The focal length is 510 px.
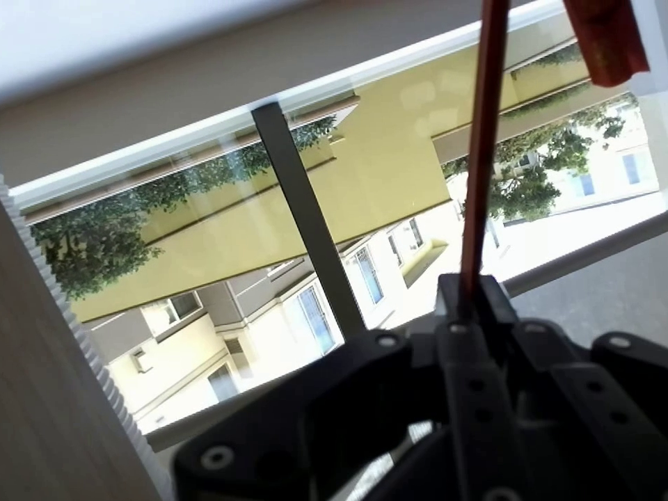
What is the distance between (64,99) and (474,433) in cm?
82.0

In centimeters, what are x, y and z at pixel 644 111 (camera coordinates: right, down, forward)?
(72.7, -32.5, 114.5)

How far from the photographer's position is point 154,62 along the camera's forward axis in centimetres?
75.9

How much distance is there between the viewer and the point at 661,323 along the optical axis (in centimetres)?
102.1

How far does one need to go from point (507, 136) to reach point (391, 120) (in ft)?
0.94

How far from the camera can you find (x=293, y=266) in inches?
40.52

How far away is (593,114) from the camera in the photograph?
1122mm

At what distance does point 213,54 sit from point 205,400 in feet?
2.06

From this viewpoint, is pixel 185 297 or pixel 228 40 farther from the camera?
pixel 185 297

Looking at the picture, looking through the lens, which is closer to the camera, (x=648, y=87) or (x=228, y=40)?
(x=228, y=40)

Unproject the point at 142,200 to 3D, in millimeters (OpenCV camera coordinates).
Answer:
(-354, -93, 983)

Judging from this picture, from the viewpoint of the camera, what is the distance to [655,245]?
99.1 cm

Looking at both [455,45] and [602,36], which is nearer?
[602,36]

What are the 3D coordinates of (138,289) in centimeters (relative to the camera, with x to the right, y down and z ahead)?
(-37.7, 7.6, 102.1)

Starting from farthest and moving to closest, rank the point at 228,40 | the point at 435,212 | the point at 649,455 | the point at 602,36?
the point at 435,212 > the point at 228,40 > the point at 602,36 > the point at 649,455

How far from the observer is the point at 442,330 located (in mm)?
126

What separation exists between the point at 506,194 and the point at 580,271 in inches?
9.56

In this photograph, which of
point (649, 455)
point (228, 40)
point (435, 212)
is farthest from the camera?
point (435, 212)

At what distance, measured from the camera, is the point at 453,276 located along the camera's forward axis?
6.29 inches

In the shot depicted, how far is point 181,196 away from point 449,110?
557mm

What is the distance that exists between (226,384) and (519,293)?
1.990ft

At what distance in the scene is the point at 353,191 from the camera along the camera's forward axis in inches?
39.71

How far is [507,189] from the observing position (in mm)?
1123
